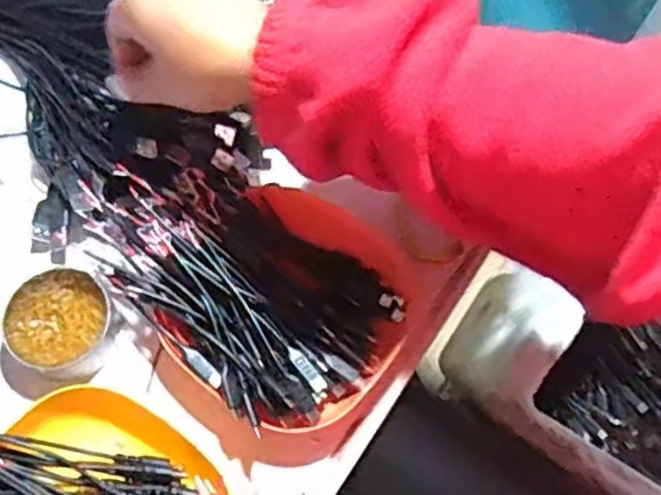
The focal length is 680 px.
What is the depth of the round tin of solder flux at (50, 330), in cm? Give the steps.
Opposite edges: (56, 266), (56, 378)
Physical span ≈ 6.8 cm
Span in the image = 378 - 266 = 112 px
Distance from the camera = focal length · physical span / span in the image = 680 · 6.8 / 112 = 41.3 cm
